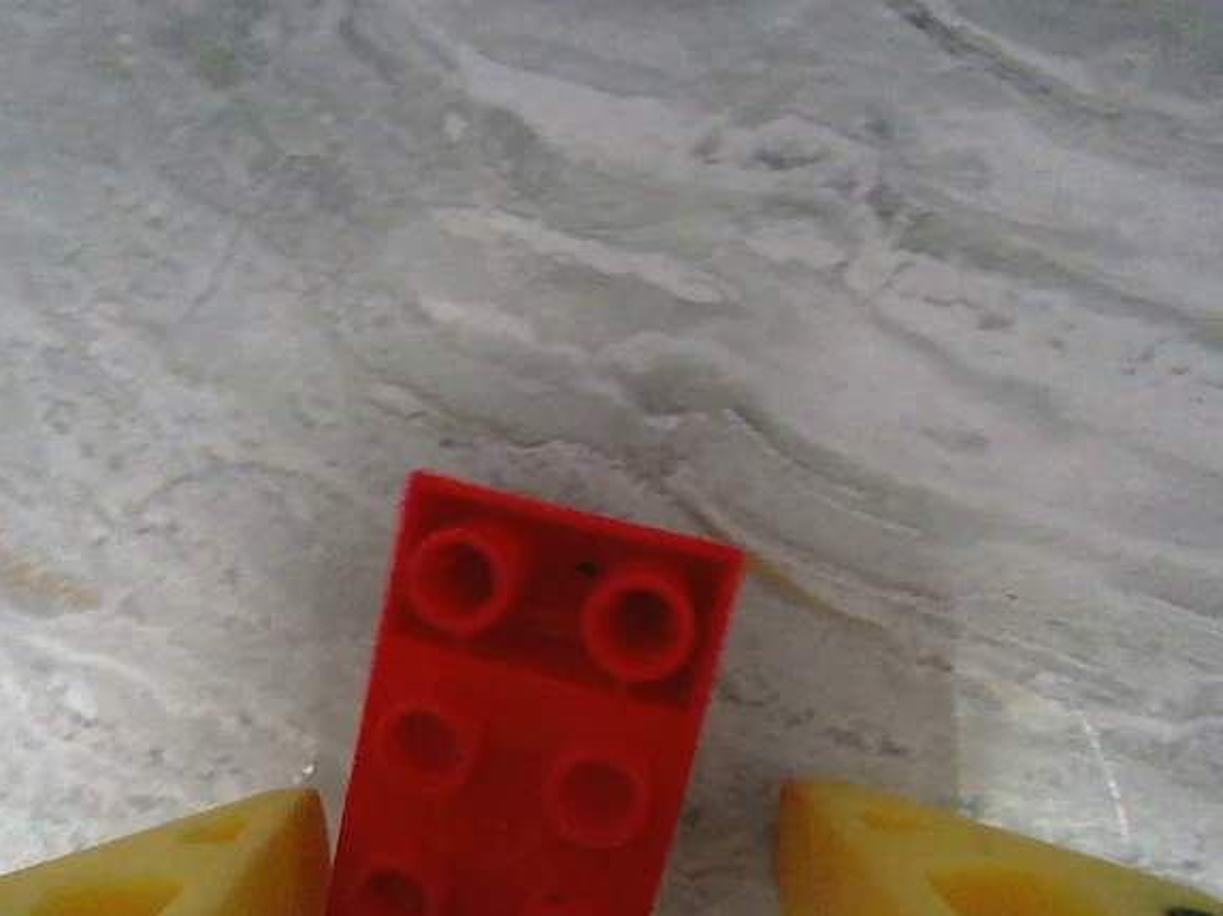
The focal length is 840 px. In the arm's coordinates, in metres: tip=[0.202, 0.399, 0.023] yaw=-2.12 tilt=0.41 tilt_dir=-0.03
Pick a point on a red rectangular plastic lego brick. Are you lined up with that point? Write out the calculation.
Red rectangular plastic lego brick: pixel (531, 789)
Going straight down, the gripper lands at: (553, 827)
Offset right in the image ≈ 0.001 m
Offset up in the image ≈ 0.010 m
Image right, in the arm's axes = (cos(yaw), sin(yaw)) = (cos(-2.12), sin(-2.12)) = (-0.522, -0.853)
Image up, in the arm's axes = (-sin(yaw), cos(yaw)) = (0.853, -0.522)
Move = offset right × image right + offset up × image up = 0.001 × (-0.522, -0.853) + 0.010 × (0.853, -0.522) = (0.008, -0.006) m
New position = tip + move = (0.202, 0.399) + (0.008, -0.006) = (0.210, 0.393) m
Distance to move = √(0.008² + (-0.006)²) = 0.010 m
Lined up (within 0.02 m)? 0.010 < 0.02, so yes
